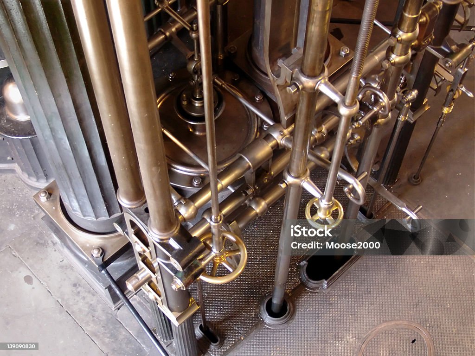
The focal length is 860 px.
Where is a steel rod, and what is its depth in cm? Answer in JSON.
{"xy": [184, 149], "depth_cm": 396.6}
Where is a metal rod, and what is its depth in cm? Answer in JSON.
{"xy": [393, 142], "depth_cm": 442.7}
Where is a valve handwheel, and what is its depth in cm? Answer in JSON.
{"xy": [225, 259], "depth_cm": 374.9}
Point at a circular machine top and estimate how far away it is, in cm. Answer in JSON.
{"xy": [194, 131], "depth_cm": 434.0}
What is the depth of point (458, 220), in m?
5.016
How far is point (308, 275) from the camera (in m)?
4.683
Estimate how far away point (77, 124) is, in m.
3.779
